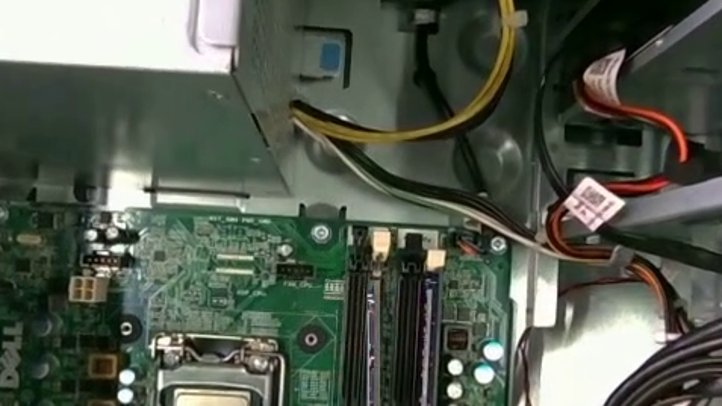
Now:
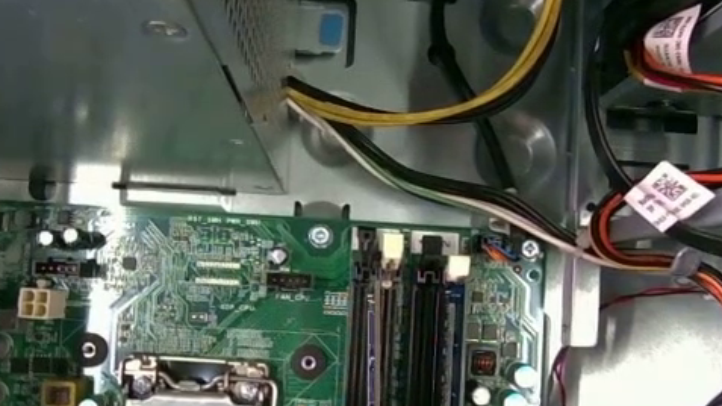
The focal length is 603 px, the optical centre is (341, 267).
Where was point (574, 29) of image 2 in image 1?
[538, 56]
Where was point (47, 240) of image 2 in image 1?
[92, 236]
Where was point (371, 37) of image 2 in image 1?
[365, 62]
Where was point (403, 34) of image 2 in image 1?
[392, 60]
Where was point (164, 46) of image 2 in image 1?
[213, 104]
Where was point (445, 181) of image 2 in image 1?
[427, 187]
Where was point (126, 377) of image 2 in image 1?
[158, 351]
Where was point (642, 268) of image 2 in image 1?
[589, 261]
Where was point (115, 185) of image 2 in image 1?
[146, 189]
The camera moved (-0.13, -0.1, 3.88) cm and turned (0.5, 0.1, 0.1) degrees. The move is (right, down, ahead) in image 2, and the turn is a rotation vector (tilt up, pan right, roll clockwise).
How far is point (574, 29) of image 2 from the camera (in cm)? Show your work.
Match in image 1: (538, 56)
Lens distortion: small
Corrected for the turn = (538, 56) rotated by (-0.5, -0.1, -0.1) degrees = (536, 62)
Shift in x = 536 - 574 = -38 px
Pixels from centre = 536 - 341 = 195 px
Depth = (focal length * move right - pixels from centre * move ahead) / shift = (603 * (-0.13) - 195 * 3.88) / (-38) = (-78.39 - 756.6) / (-38) = -834.99 / (-38) = 22.0 cm
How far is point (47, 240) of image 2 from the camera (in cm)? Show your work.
Match in image 1: (92, 236)
Lens distortion: small
Corrected for the turn = (92, 236) rotated by (-0.5, -0.1, -0.1) degrees = (91, 242)
Shift in x = 91 - 47 = 44 px
Pixels from centre = 91 - 341 = -250 px
Depth = (focal length * move right - pixels from centre * move ahead) / shift = (603 * (-0.13) - (-250) * 3.88) / 44 = (-78.39 - (-970)) / 44 = 891.61 / 44 = 20.3 cm
